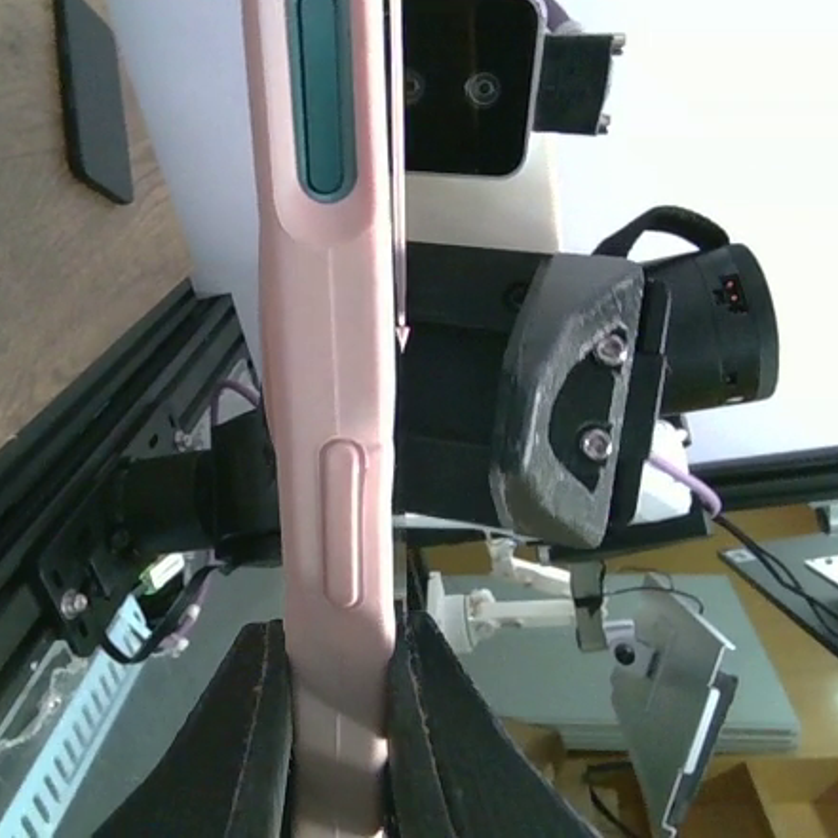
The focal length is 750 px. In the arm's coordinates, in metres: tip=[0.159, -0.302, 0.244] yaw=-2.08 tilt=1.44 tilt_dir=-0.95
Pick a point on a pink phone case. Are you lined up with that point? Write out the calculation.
Pink phone case: at (325, 253)
Where the gripper would land if lowered vertically: left of the picture
Offset right in the picture ≈ -0.046 m, ignoring height (the point only appears right of the landing spot because of the viewpoint)
Offset up in the picture ≈ 0.023 m
Picture right, in the arm's axes = (cos(yaw), sin(yaw)) = (cos(-2.08), sin(-2.08)) = (-0.487, -0.873)
Picture up, in the arm's axes = (-sin(yaw), cos(yaw)) = (0.873, -0.487)
Move = offset right × picture right + offset up × picture up = -0.046 × (-0.487, -0.873) + 0.023 × (0.873, -0.487) = (0.042, 0.029) m
New position = tip + move = (0.159, -0.302) + (0.042, 0.029) = (0.201, -0.273) m
Distance to move = √(0.042² + 0.029²) = 0.051 m
Lined up (within 0.02 m)? 0.051 ≥ 0.02, so no
